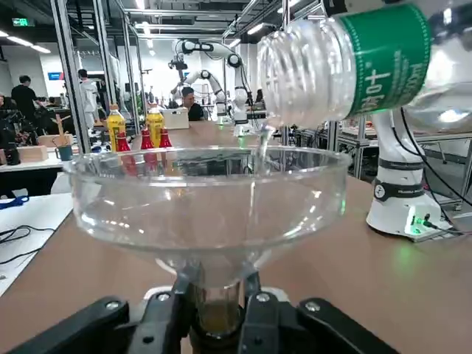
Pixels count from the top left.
1. How do I get my jaws over to the drink located at [346, 70]? Need all three directions. Measure in cm.
right 7.4, up 11.4 and forward 3.1
2. What is the up/down distance the TCP must travel in the tool frame to align with the funnel located at [206, 198] (cm)?
up 5.4
3. How much distance separates the camera from the funnel located at [206, 198] (cm)?
8.7
